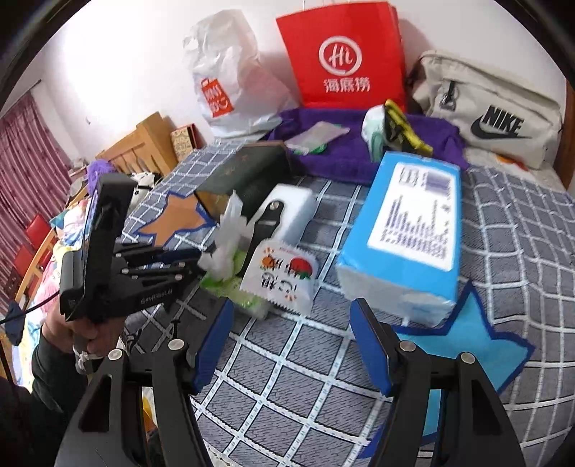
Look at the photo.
**What's the distance to the surface at 174,306 from the camera position?**
22.6 cm from the camera.

**How far from the camera would you say the surface at 147,170 is?**
I'd estimate 110.1 cm.

**Find the distance between the surface at 297,234 and the camera.**
It's roughly 23.5 cm from the lens.

**Say which is more distant from the camera: the surface at 322,125 or the surface at 468,311.**
The surface at 322,125 sits farther back.

**Determine the distance from the surface at 147,170 to the surface at 174,306.**
The distance is about 127.2 cm.

**How far apart are the surface at 468,311 and the surface at 297,234 in real space, point to point?**
Close to 18.9 cm.

**Does the surface at 108,213 or the surface at 415,411 sit farther from the camera?**
My answer is the surface at 108,213.

